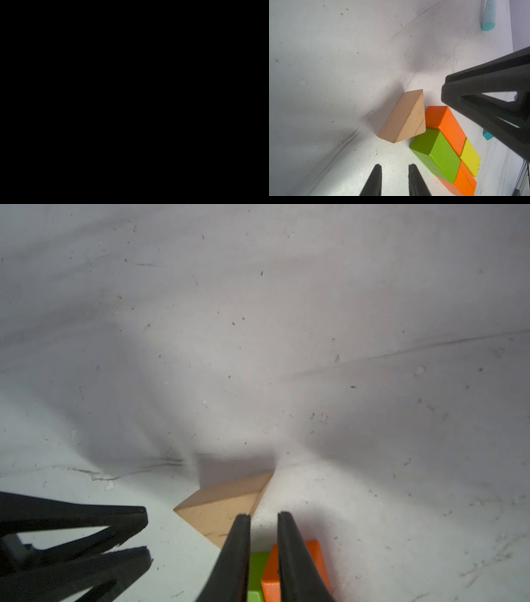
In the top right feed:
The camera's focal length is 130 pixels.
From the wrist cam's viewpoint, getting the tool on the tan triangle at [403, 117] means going up.
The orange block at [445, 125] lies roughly 8.1 cm from the fingertips.
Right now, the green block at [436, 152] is 5.8 cm from the gripper tips.
